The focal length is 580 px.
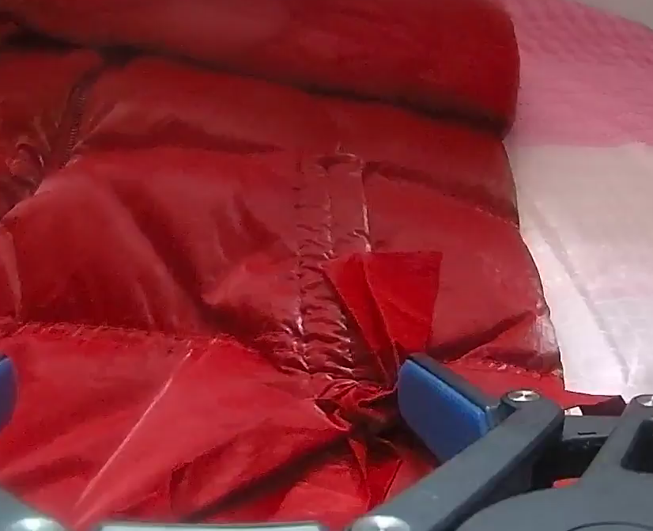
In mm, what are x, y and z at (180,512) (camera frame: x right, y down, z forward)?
(-36, 66, 146)

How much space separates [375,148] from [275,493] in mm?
179

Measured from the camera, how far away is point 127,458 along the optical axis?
0.500ft

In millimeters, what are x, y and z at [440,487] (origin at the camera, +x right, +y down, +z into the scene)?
(15, 27, 69)

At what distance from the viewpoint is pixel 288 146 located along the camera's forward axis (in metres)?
0.28

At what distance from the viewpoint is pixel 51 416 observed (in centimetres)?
16.0

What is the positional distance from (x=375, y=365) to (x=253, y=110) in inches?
6.26

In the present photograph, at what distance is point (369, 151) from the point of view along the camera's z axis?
28.4 cm

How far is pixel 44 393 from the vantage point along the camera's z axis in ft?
0.54

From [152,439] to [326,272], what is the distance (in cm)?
8.4

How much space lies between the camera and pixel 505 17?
384 millimetres

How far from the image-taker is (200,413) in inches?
6.57

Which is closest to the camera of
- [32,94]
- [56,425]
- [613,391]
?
[56,425]

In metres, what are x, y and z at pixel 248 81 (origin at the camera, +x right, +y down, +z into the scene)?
(-0.041, -0.100, 0.316)

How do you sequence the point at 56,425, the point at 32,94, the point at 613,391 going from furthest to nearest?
the point at 32,94 → the point at 613,391 → the point at 56,425

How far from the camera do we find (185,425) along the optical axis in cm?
16.3

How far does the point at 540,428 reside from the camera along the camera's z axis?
0.08 metres

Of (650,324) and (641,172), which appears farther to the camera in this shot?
(641,172)

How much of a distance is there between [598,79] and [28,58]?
17.22 inches

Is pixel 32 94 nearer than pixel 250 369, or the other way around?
pixel 250 369

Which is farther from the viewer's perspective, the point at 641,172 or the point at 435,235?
the point at 641,172

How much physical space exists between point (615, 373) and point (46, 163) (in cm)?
27.9

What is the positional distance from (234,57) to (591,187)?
226mm
